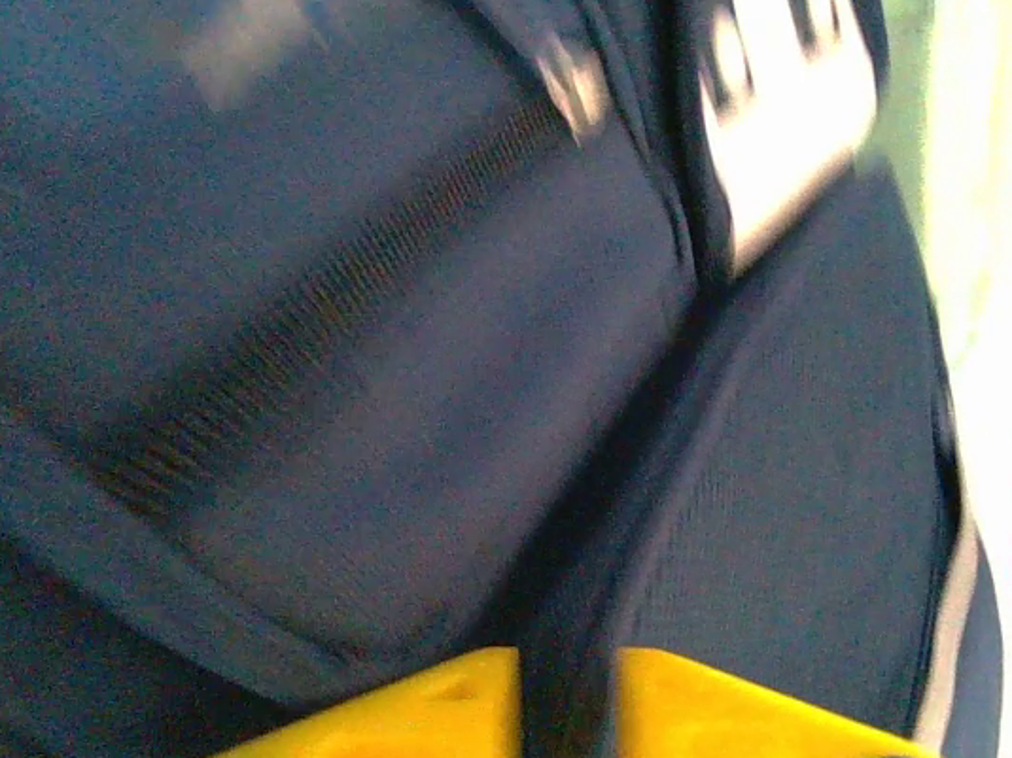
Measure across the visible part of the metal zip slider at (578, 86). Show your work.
True size ≈ 1.5 cm
Edge pixels: (554, 38), (600, 129)
Apparent size = √((600 - 554)² + (129 - 38)²) = 102 px
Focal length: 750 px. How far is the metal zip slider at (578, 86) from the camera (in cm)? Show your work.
Depth = focal length · true size / apparent size = 750 · 1.5 / 102 = 11.0 cm
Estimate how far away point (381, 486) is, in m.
0.089
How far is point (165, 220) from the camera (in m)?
0.072
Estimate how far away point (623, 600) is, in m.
0.116
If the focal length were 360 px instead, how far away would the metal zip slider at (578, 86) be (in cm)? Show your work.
Depth = focal length · true size / apparent size = 360 · 1.5 / 102 = 5.3 cm
